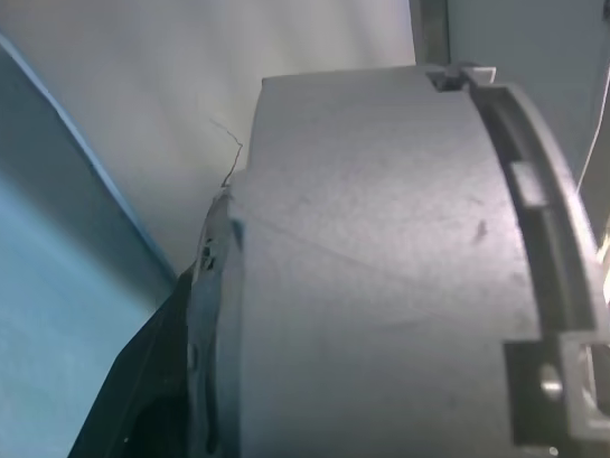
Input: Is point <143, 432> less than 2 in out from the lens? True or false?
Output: False.
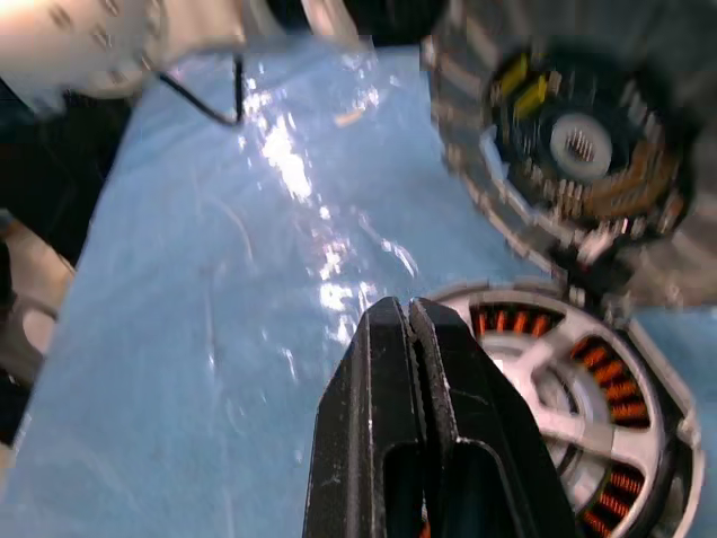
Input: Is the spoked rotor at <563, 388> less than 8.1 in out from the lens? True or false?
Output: True.
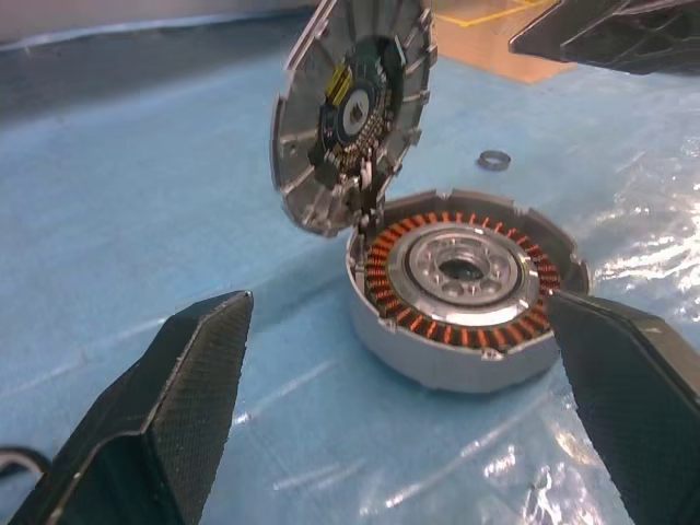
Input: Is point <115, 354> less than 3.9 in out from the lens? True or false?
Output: False.
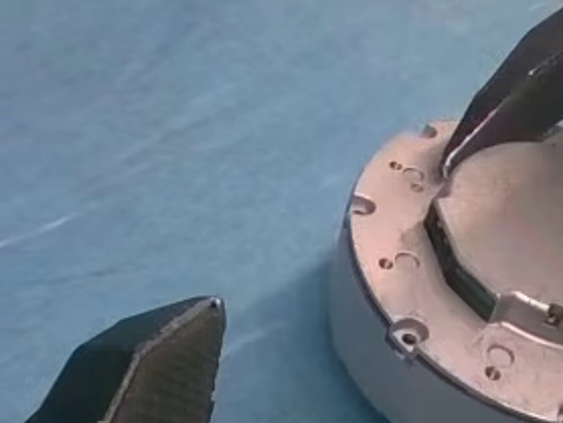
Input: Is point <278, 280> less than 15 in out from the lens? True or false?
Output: True.
